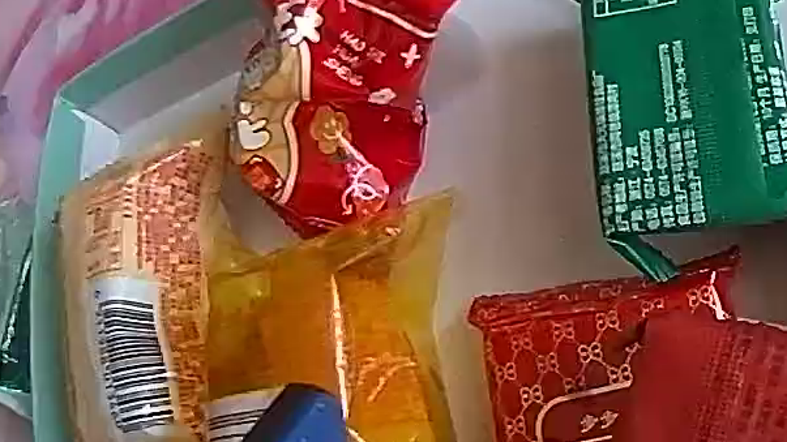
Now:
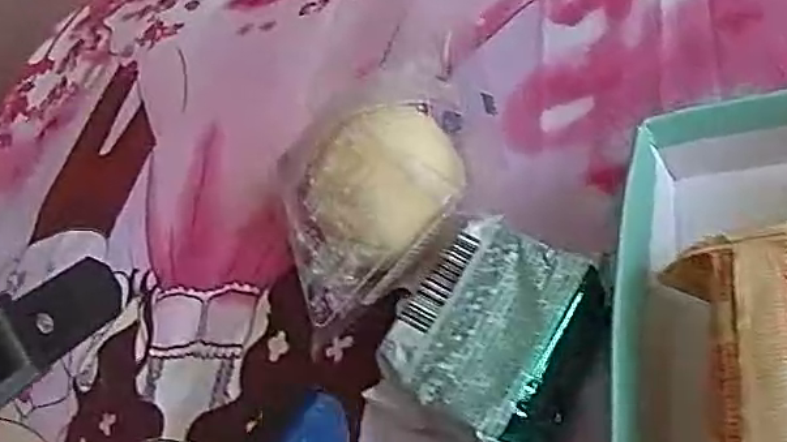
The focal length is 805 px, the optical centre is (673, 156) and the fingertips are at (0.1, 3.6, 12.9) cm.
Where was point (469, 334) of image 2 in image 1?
out of view
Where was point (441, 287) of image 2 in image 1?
out of view
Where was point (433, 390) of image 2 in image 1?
out of view
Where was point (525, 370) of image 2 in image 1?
[2, 324]
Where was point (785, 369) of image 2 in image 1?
[83, 289]
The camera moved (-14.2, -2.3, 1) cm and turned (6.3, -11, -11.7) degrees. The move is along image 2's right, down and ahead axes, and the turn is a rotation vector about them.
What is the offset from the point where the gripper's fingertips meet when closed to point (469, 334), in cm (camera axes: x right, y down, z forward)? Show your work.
Match in image 1: out of view, so can't triangulate
Estimated depth ≈ 21.6 cm
Right of the camera ≈ -5.7 cm
Down from the camera ≈ 5.0 cm
From the fingertips = (right, down, depth) − fingertips = (-5.7, 5.0, 21.6) − (0.1, 3.6, 12.9) = (-5.8, 1.4, 8.7) cm
Between the fingers? no
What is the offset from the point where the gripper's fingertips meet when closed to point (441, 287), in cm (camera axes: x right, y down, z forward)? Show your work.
Match in image 1: out of view, so can't triangulate
Estimated depth ≈ 22.9 cm
Right of the camera ≈ -6.9 cm
Down from the camera ≈ 3.9 cm
From the fingertips = (right, down, depth) − fingertips = (-6.9, 3.9, 22.9) − (0.1, 3.6, 12.9) = (-7.0, 0.3, 10.0) cm
Between the fingers? no
